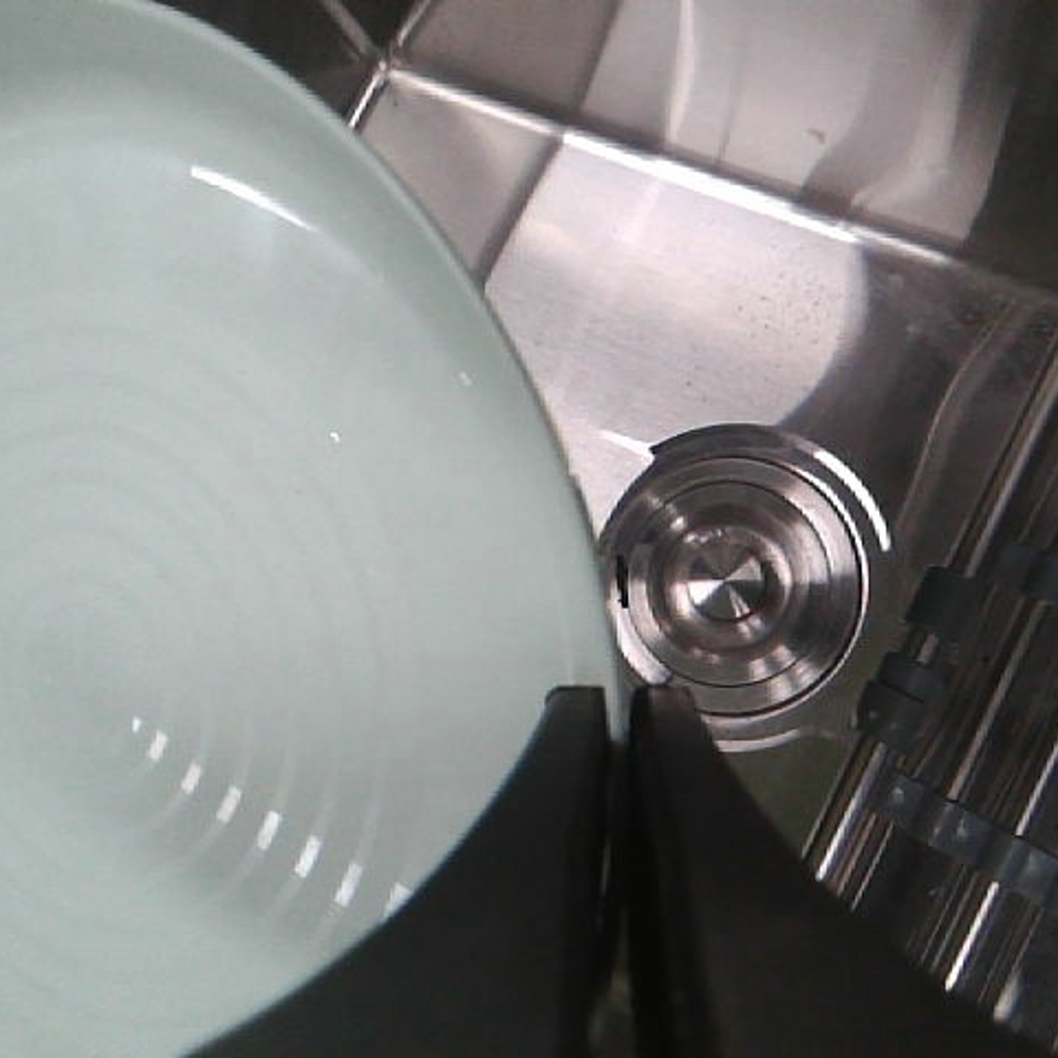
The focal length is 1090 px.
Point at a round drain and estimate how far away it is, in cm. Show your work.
Pixel: (743, 541)
Opposite edges: (620, 504), (859, 632)
Apparent size = sqrt((859 - 620)**2 + (632 - 504)**2) = 271 px
Real size ~ 11.6 cm
Depth = focal length * real size / apparent size = 1090 * 11.6 / 271 = 46.7 cm
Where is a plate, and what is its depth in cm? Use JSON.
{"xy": [258, 596], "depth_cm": 16.2}
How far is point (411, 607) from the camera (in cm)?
15.4
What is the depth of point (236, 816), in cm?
16.6
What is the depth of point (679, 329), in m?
0.489
